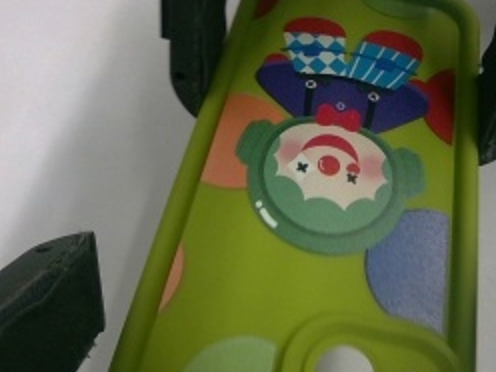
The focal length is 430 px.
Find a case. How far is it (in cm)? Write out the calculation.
Location: (319, 281)
Endpoints: (162, 219), (476, 221)
Span in the image = sqrt((476 - 162)**2 + (221 - 219)**2) = 314 px
Real span ~ 6.7 cm
Depth = focal length * real span / span in the image = 430 * 6.7 / 314 = 9.2 cm
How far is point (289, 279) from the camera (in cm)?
8.6
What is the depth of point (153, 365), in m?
0.079
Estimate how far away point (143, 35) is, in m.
0.233
